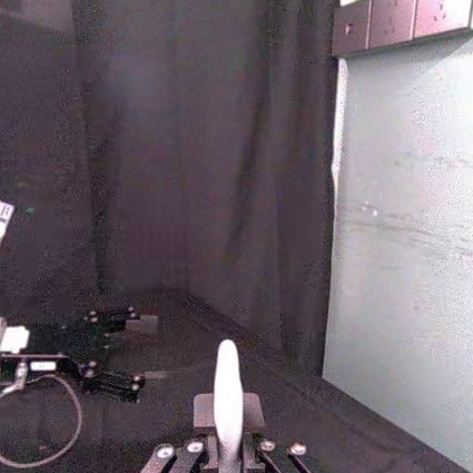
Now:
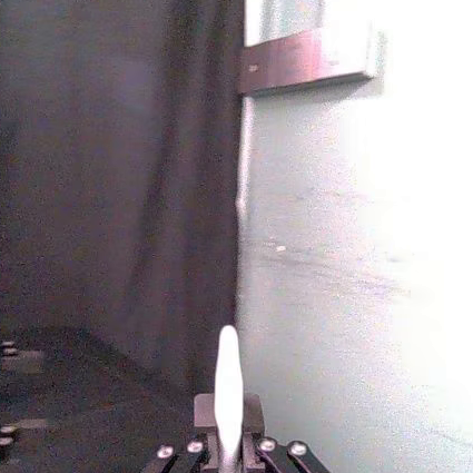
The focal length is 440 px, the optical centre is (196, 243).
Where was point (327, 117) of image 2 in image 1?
[429, 76]
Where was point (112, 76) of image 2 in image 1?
[206, 50]
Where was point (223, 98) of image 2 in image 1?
[315, 62]
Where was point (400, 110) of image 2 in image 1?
out of view
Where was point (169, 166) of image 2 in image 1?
[262, 135]
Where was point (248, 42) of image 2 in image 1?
[343, 1]
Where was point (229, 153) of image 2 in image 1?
[322, 118]
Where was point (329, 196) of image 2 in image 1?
[429, 160]
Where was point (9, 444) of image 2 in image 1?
[138, 389]
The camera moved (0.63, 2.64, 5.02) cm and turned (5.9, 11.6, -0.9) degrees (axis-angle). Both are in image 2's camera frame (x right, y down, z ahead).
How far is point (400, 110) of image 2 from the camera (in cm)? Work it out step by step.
Match in image 1: out of view, so can't triangulate
Estimated depth ≈ 67.1 cm
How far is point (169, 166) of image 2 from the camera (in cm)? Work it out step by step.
Match in image 1: (262, 135)
Lens distortion: small
With the camera's turn undone = (262, 135) rotated by (-5.9, -11.6, 0.9) degrees = (173, 183)
Parallax in y = 183 − 166 = 17 px
Pixels from centre = 183 − 243 = -60 px
Depth = (focal length × move down − pixels from centre × move ahead) / parallax = (440 × 2.64 − (-60) × 5.02) / 17 = (1161.6 − (-301.2)) / 17 = 1462.8 / 17 = 86.0 cm
